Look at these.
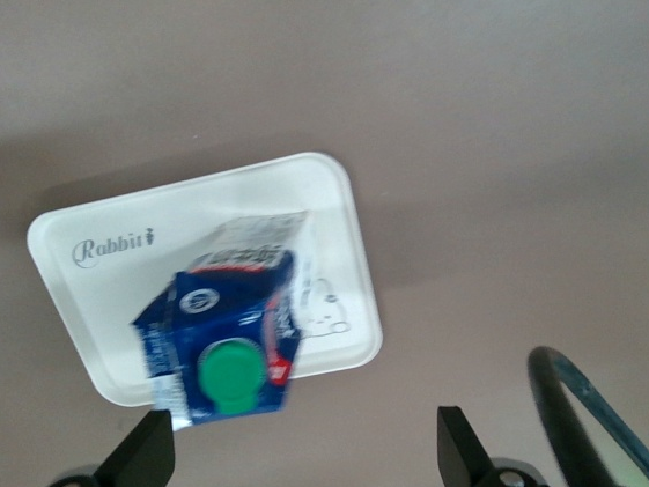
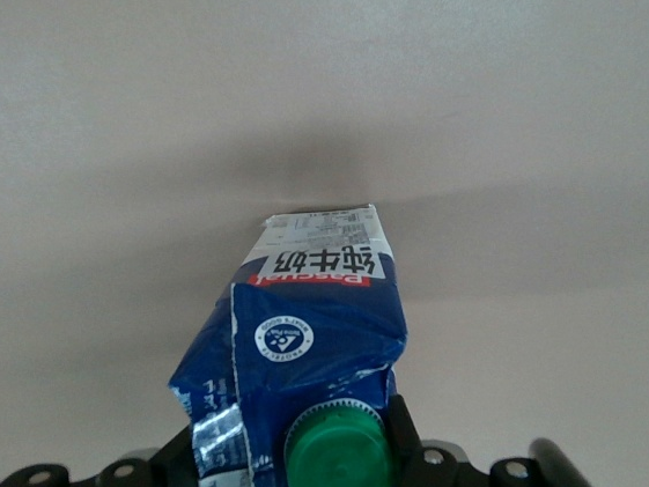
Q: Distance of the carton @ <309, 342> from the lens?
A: Looking through the camera, the carton @ <309, 342> is about 13.4 cm away.
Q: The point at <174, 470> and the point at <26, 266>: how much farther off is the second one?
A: Subtracting the depth of the point at <174, 470> from that of the point at <26, 266> gives 23.7 cm.
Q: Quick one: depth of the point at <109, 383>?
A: The distance between the camera and the point at <109, 383> comes out to 38.3 cm.
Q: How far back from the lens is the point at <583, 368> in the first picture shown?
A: The distance from the camera to the point at <583, 368> in the first picture shown is 45.4 cm.
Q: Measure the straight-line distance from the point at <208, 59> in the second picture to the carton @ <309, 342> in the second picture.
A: The distance from the point at <208, 59> in the second picture to the carton @ <309, 342> in the second picture is 22.4 cm.
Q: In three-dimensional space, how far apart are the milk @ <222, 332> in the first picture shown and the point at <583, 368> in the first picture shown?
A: Straight-line distance, the milk @ <222, 332> in the first picture shown to the point at <583, 368> in the first picture shown: 40.9 cm.
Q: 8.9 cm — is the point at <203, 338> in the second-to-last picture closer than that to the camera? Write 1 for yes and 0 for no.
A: 0
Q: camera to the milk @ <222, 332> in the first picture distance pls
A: From the lens, the milk @ <222, 332> in the first picture is about 21.2 cm away.
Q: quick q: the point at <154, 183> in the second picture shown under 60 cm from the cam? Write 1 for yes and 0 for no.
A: 1
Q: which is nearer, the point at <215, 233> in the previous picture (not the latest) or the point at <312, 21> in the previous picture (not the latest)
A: Depth-wise, of the point at <215, 233> in the previous picture (not the latest) and the point at <312, 21> in the previous picture (not the latest), the nearer is the point at <312, 21> in the previous picture (not the latest).
